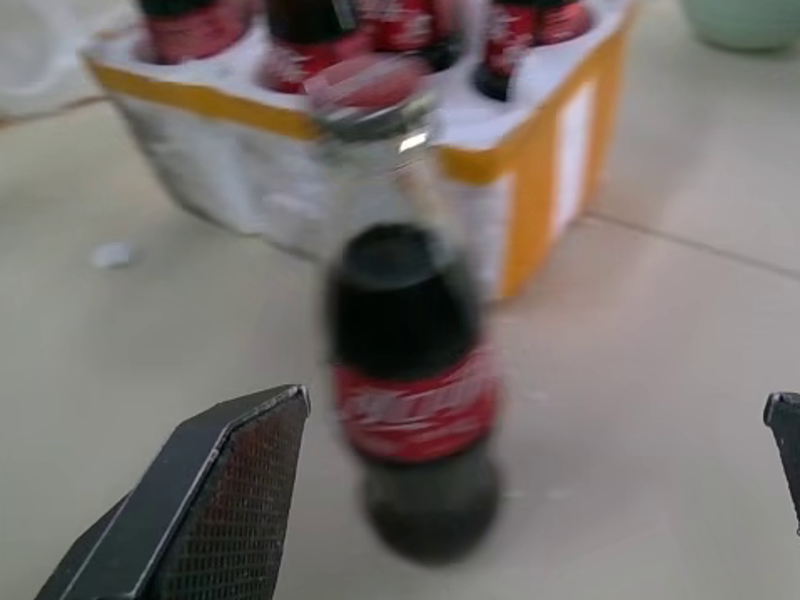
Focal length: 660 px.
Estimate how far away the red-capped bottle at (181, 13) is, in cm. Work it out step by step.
Actual size: about 4.9 cm
Opposite edges: (146, 22), (235, 0)
Size in pixels = sqrt((235 - 146)^2 + (22 - 0)^2) = 92 px
Depth = focal length * actual size / size in pixels = 660 * 4.9 / 92 = 35.2 cm
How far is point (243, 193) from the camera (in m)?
0.359
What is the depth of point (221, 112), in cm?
31.7
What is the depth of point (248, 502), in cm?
7.6
